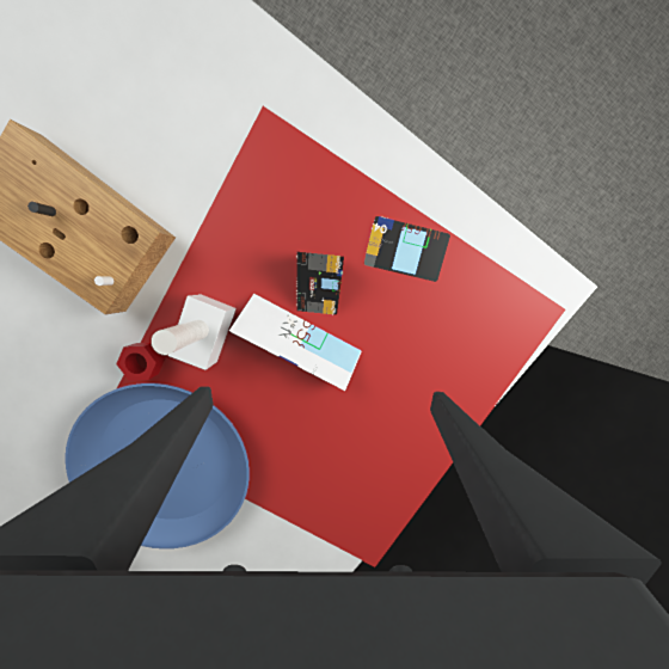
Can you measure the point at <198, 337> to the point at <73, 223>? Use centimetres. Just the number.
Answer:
17
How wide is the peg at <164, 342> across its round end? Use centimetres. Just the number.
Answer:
2
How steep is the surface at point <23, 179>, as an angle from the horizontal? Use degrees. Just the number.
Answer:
0
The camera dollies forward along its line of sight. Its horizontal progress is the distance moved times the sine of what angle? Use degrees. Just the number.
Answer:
10
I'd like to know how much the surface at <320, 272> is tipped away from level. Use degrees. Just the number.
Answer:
35
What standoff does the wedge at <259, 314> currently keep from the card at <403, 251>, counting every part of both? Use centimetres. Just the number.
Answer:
9
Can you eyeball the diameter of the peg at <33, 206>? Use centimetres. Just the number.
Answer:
1
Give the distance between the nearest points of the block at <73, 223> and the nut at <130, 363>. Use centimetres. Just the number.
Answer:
4
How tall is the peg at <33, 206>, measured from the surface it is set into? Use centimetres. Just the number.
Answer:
2
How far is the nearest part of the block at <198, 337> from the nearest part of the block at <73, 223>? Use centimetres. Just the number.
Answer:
6
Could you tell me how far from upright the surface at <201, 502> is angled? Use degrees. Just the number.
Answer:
90
